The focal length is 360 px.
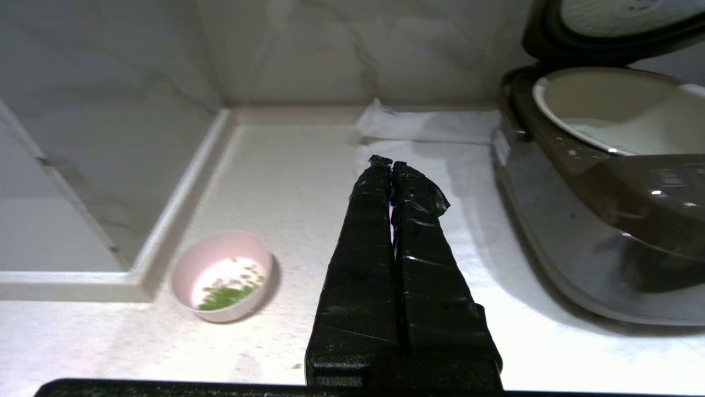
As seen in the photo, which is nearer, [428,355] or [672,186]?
[428,355]

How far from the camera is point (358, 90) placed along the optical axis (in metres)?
0.700

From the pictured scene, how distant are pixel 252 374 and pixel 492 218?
1.273ft

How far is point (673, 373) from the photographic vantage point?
1.206 ft

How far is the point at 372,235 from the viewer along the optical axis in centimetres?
9.8

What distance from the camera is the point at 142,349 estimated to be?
406 mm

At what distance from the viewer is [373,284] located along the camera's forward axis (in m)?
0.082

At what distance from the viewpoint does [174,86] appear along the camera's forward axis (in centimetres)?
52.5

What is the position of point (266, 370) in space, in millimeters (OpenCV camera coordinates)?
(-93, 178, 385)

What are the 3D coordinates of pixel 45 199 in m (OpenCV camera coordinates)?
(-0.304, -0.005, 0.351)

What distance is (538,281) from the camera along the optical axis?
1.499 feet

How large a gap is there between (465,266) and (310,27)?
0.469 meters

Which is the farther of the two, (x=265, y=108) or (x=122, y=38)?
(x=265, y=108)

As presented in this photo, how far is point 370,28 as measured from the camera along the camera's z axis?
2.014ft

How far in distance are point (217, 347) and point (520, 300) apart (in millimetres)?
363

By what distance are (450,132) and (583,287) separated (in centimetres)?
36.3

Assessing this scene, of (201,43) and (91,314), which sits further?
(201,43)
